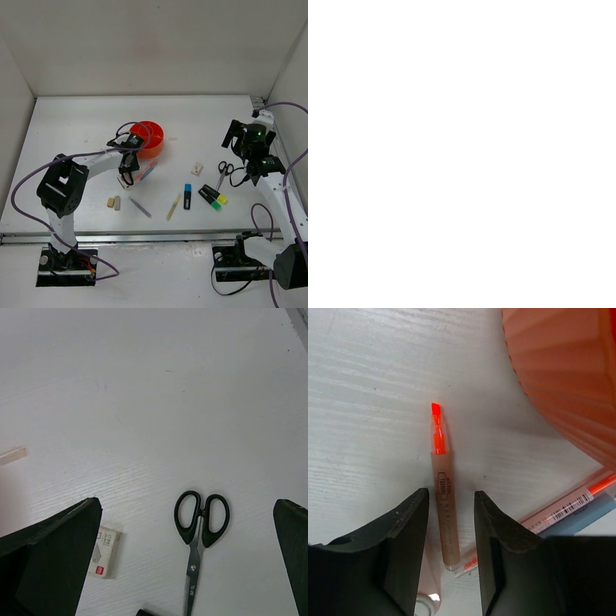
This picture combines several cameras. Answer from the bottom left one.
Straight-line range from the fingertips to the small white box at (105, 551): 22.4 centimeters.
